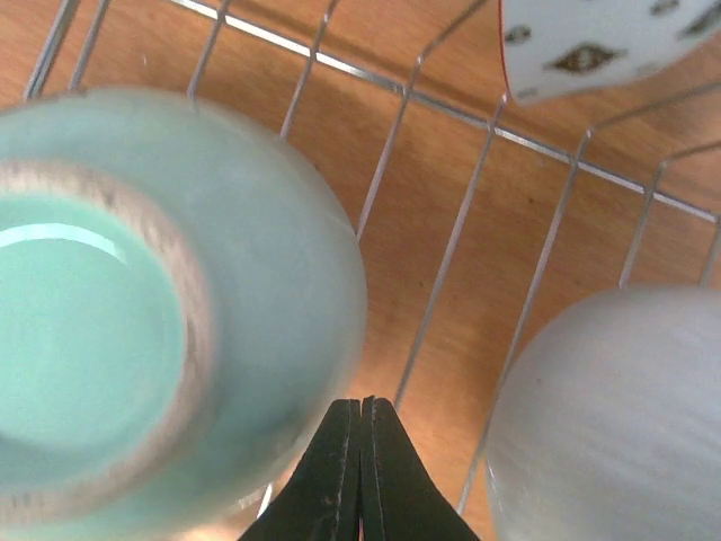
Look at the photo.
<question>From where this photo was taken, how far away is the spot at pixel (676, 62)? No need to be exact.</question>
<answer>184 millimetres</answer>
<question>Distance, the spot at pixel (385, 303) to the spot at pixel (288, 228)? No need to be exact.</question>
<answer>84 millimetres</answer>
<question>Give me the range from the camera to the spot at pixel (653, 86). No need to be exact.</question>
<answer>182 millimetres</answer>
